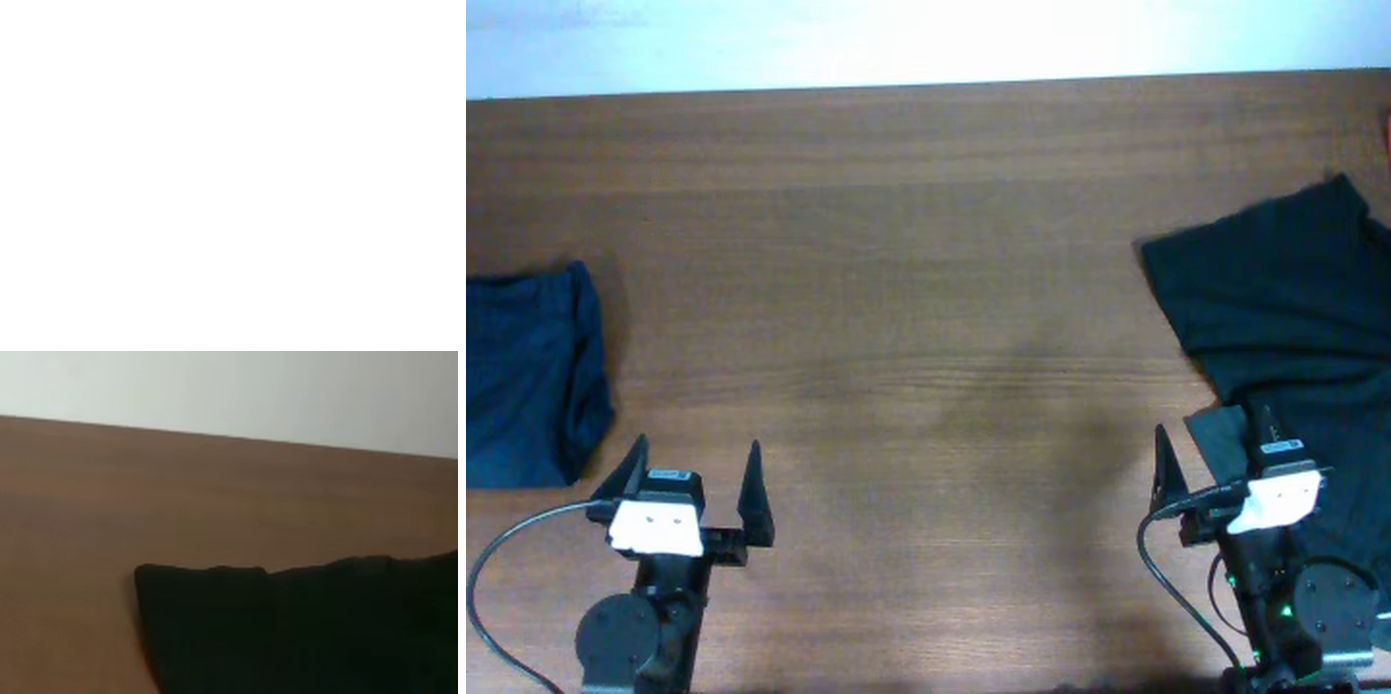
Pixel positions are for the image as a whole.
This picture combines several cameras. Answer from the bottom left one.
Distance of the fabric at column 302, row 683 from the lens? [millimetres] Looks like 363 millimetres.
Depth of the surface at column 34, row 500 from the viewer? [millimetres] About 483 millimetres.
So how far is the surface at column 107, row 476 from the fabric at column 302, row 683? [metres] 0.250 metres or so.
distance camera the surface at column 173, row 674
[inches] It's about 13.8 inches away.
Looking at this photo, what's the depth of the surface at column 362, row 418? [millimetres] The surface at column 362, row 418 sits about 639 millimetres away.
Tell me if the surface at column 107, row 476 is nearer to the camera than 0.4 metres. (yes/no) No
